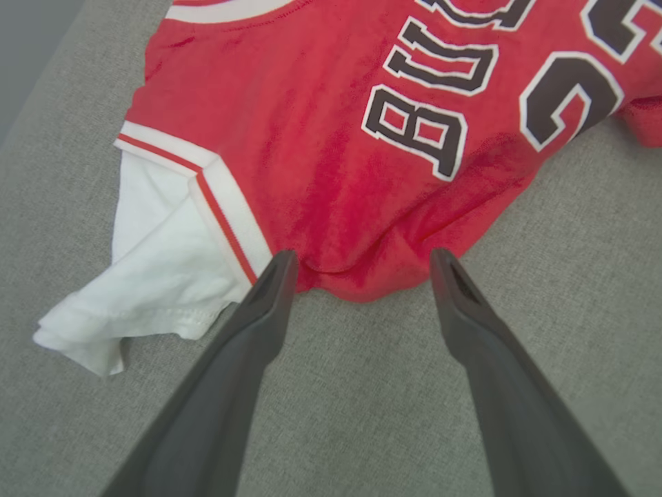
Query: What is the distance between the camera and the white sleeve near (150, 276)? [meters] Tell me briefly.
Result: Around 0.142 metres.
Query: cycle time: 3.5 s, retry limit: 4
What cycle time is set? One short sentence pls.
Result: The cycle time is 3.5 s.
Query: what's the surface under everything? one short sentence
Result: It's a plain grey, fine-textured surface.
Query: For the spot at pixel (469, 355) and the garment near (323, 139), whose distance to the camera is larger? Answer in a sentence.
Result: The more distant is the garment near (323, 139).
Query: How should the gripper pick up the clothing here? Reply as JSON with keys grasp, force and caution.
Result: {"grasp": "pinch a raised fold of the fabric between the two fingers", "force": "light but firm enough that the cloth doesn't slip", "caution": "lift slowly so the loose fabric doesn't snag or drag"}
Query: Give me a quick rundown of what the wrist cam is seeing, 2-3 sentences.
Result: A red garment with black, white-outlined lettering lies loosely crumpled across the upper part of the view, with a white sleeve sticking out at the left. Two dark gripper fingers reach in from the bottom edge, and one tip is close to the lower edge of the red fabric. Nothing else is lying around it.
